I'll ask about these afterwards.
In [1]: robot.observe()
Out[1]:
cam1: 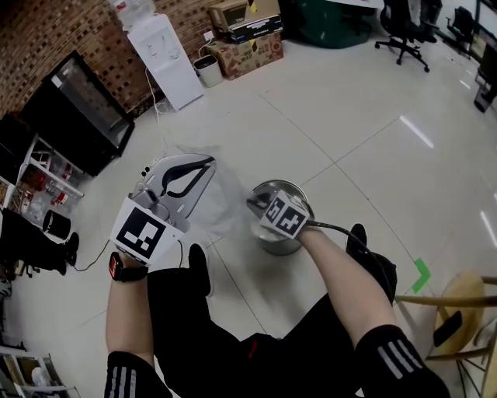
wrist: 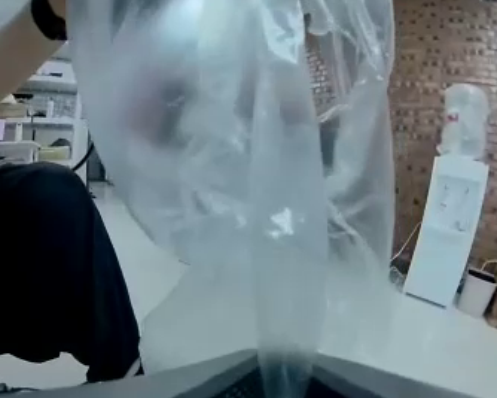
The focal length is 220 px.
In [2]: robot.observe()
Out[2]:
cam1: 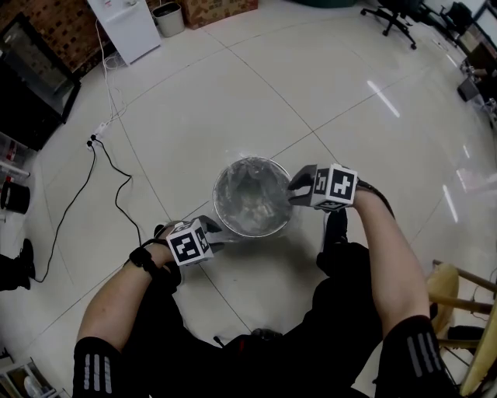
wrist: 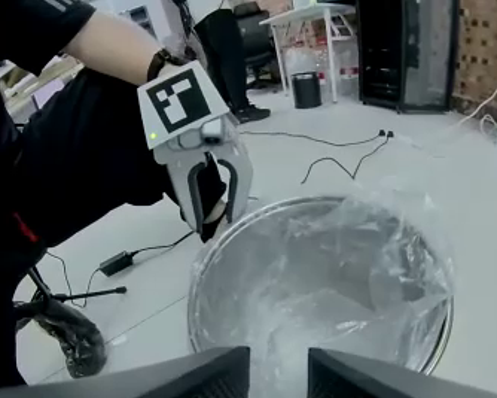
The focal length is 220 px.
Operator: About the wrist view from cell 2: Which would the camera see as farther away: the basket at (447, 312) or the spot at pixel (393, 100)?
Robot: spot at pixel (393, 100)
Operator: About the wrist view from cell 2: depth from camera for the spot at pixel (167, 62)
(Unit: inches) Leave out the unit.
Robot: 11.5
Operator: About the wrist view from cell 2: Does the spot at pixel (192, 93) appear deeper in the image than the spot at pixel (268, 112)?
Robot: No
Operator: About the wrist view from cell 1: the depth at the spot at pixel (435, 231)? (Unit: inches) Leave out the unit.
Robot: 38.8
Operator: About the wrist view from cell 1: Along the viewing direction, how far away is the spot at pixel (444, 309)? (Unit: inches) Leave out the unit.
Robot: 34.5
